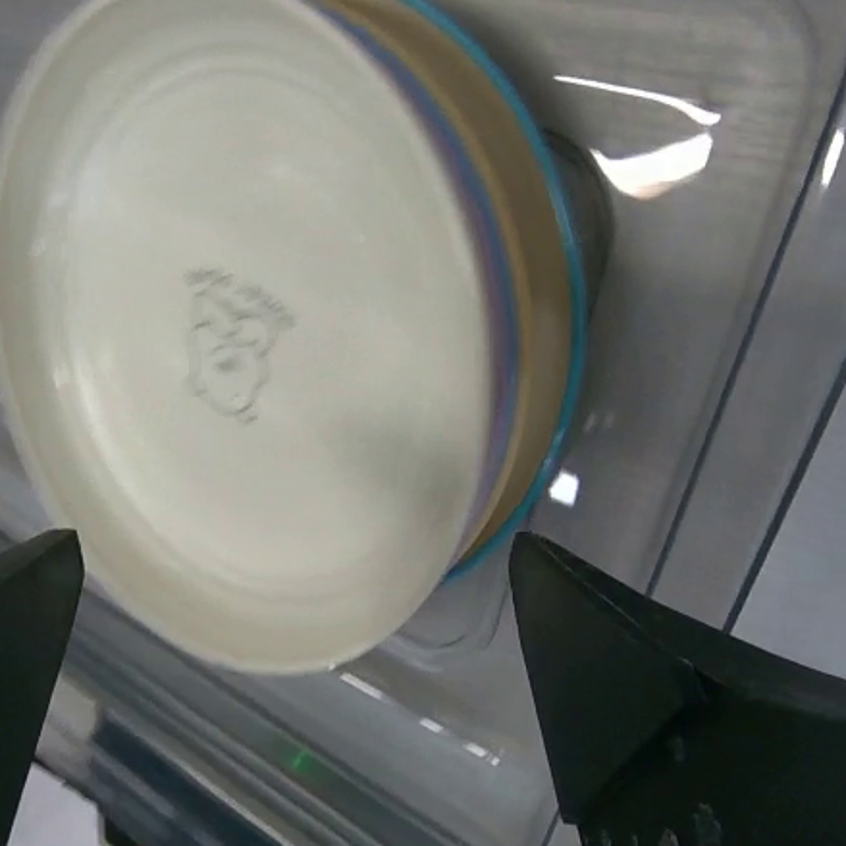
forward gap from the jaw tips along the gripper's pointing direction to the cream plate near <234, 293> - 89 millimetres
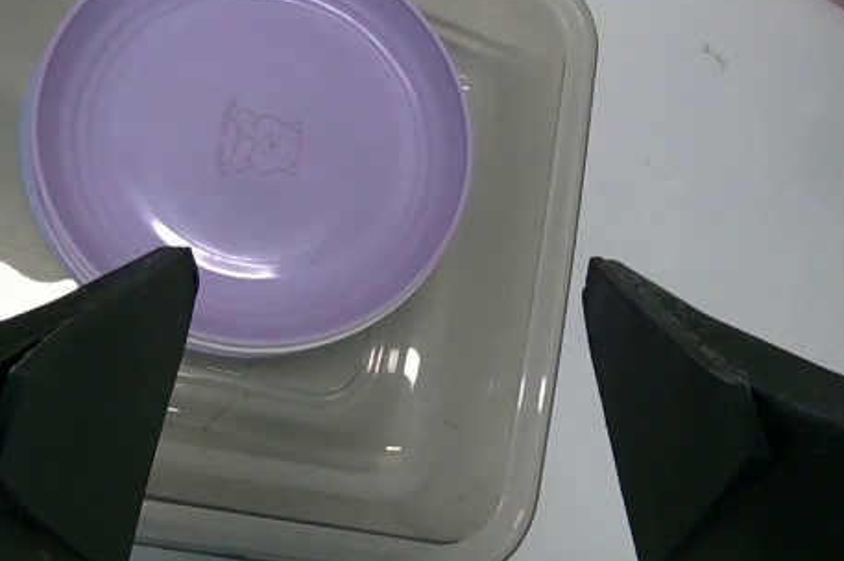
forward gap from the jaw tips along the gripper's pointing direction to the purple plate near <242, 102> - 164 millimetres
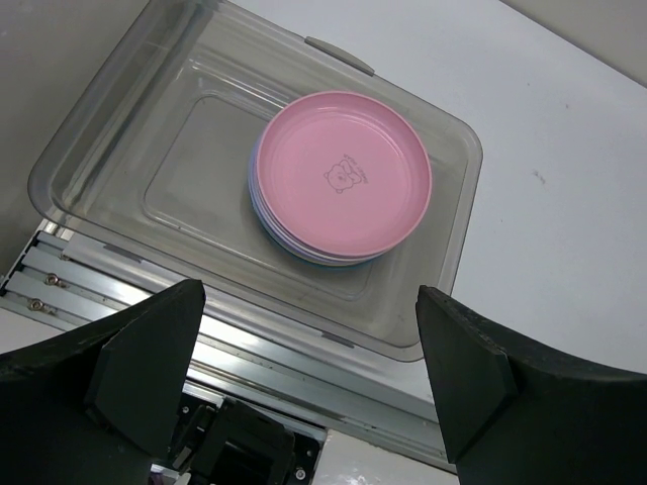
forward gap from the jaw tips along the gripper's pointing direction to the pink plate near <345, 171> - 278 millimetres
